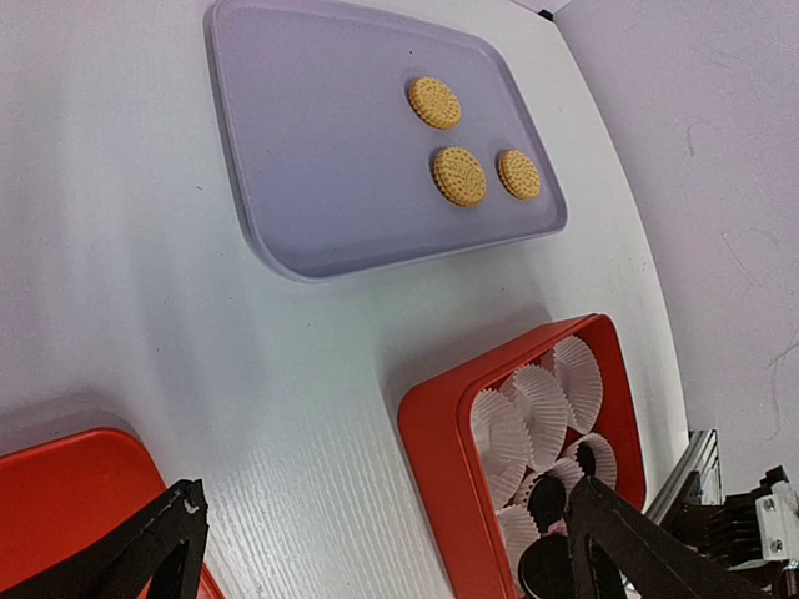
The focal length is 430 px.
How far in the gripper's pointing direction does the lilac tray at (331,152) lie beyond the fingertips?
21.1 centimetres.

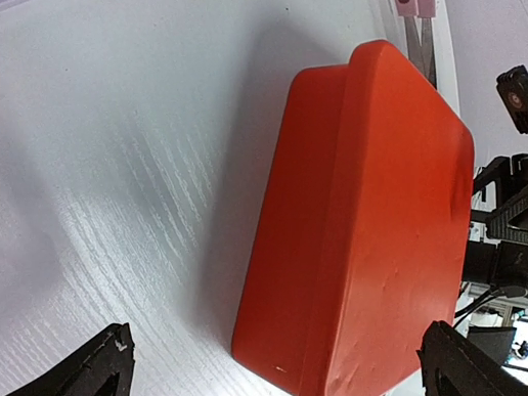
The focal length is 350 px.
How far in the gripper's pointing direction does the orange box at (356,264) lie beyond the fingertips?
4.2 centimetres.

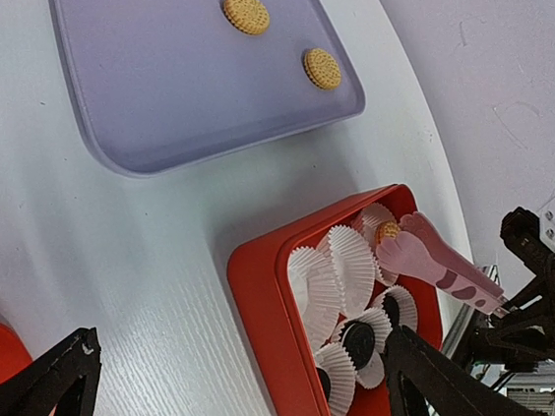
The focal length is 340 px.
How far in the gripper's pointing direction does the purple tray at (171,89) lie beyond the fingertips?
17.7 centimetres.

